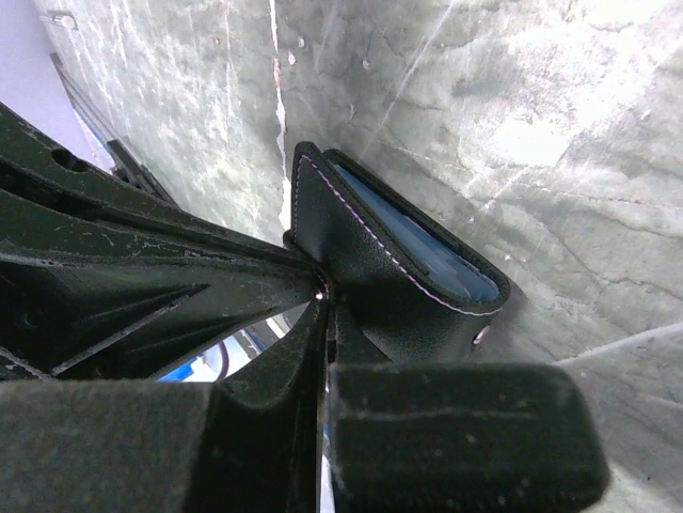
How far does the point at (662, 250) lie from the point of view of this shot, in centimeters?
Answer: 7.3 centimeters
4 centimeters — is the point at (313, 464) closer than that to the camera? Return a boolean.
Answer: false
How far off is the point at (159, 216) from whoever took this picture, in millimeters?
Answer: 121 millimeters
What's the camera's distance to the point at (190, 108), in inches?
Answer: 9.0 inches
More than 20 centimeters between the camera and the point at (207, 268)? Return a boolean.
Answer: false
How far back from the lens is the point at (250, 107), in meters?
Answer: 0.171 meters
